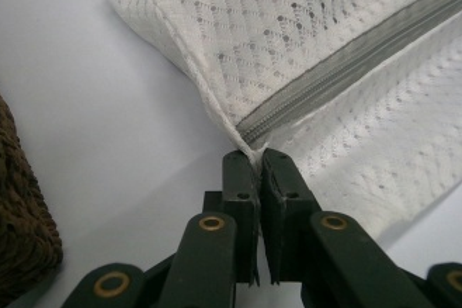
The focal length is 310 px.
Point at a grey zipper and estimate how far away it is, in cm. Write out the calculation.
Pixel: (353, 66)
Edges: (351, 39), (371, 69)
Apparent span = sqrt((371 - 351)**2 + (69 - 39)**2) = 36 px
Real span ~ 1.5 cm
Distance = focal length * real span / apparent span = 310 * 1.5 / 36 = 12.9 cm
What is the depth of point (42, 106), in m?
0.125
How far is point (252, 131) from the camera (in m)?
0.104
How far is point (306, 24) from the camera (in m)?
0.116
